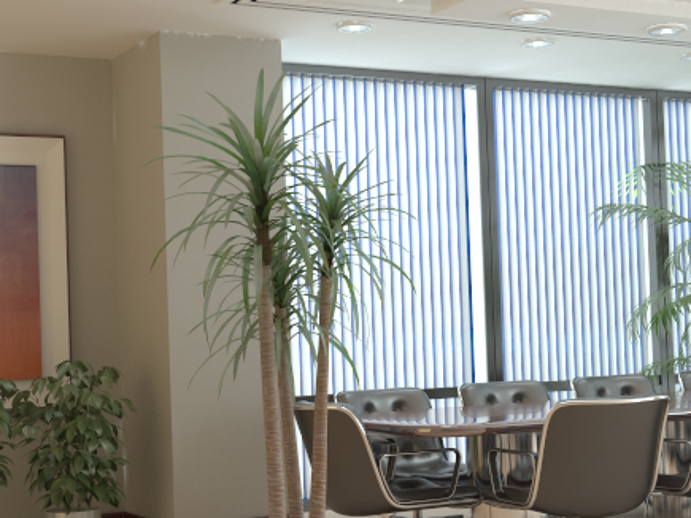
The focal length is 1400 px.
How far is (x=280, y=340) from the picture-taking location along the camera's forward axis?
450cm

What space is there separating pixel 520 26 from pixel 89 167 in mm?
2920

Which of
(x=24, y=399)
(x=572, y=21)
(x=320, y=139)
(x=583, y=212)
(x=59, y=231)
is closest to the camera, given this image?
(x=572, y=21)

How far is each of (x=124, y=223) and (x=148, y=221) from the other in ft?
1.52

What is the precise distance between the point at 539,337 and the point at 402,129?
192cm

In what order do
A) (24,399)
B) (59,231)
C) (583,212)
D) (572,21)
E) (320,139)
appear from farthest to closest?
(583,212), (320,139), (59,231), (24,399), (572,21)

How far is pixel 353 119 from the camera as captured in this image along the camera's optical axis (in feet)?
32.5

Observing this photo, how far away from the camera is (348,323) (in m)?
9.79

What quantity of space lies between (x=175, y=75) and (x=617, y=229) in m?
4.06

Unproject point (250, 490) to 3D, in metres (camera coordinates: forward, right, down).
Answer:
(8.55, -0.58, 1.41)

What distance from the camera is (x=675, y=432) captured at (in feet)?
24.9

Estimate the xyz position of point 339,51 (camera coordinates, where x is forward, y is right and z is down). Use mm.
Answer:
(9253, -38, -1360)

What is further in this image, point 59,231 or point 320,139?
point 320,139

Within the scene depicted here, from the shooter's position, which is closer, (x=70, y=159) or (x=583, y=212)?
(x=70, y=159)

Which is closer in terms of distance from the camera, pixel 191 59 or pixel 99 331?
pixel 191 59

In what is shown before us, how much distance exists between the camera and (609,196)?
35.8 ft

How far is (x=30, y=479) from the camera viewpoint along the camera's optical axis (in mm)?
8129

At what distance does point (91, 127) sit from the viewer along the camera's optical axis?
363 inches

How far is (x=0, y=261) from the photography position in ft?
29.1

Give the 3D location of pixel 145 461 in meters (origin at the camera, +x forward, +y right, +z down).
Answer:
(8.78, -1.24, 1.26)

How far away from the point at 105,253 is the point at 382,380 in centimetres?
213

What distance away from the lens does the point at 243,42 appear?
873cm

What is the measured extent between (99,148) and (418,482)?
135 inches
